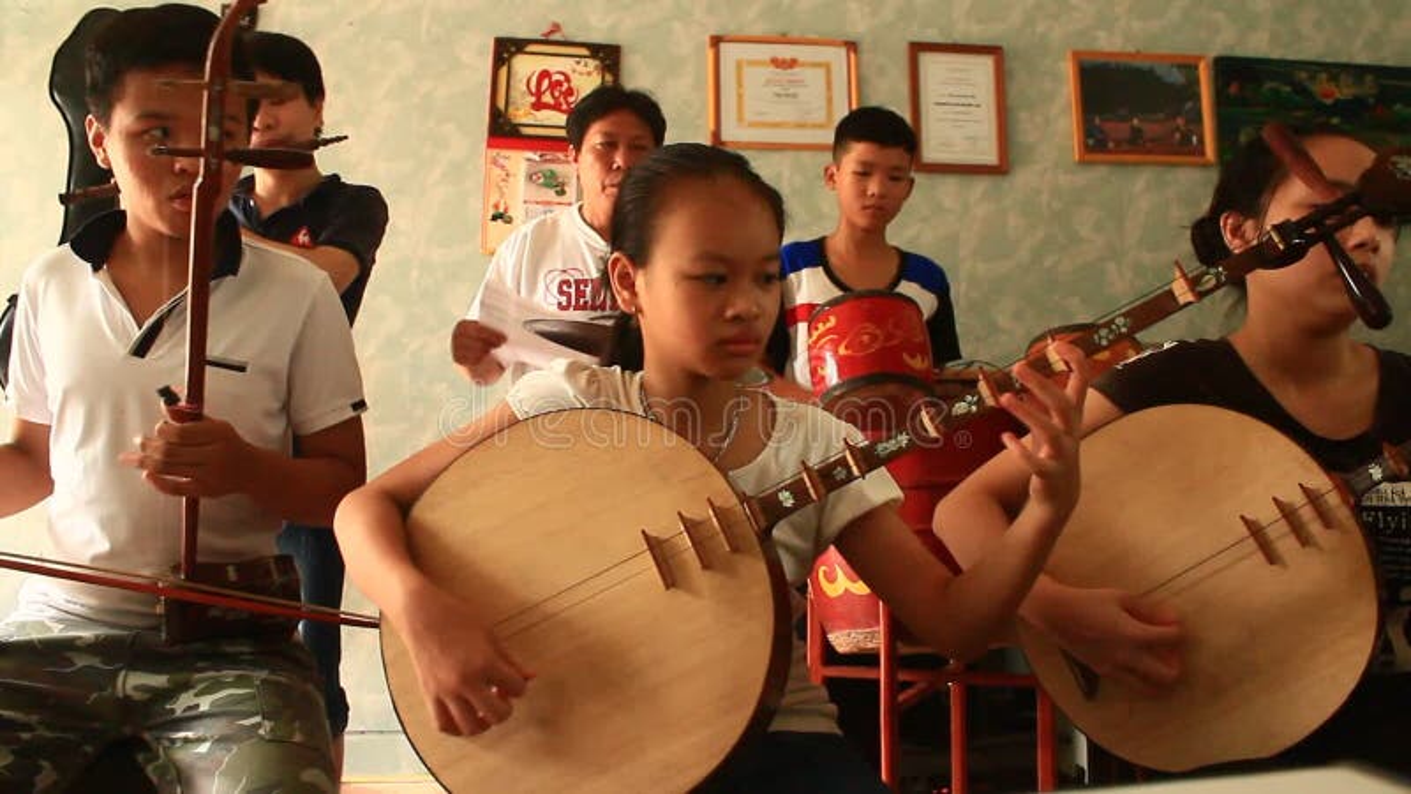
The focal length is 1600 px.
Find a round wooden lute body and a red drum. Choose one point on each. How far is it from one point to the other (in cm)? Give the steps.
Round wooden lute body: pixel (1217, 586), depth ≈ 160.5 cm
Red drum: pixel (918, 512), depth ≈ 194.7 cm
Offset in the image plane ≈ 26.0 cm
Depth offset = 194.7 − 160.5 = 34.2 cm
Total distance = √(offset in the image plane² + depth offset²) = √(26.0² + 34.2²) = 43.0 cm
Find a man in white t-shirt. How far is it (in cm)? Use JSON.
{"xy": [561, 239], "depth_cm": 243.3}
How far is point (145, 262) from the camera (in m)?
1.672
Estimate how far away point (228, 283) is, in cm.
166.5
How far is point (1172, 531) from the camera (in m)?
1.633
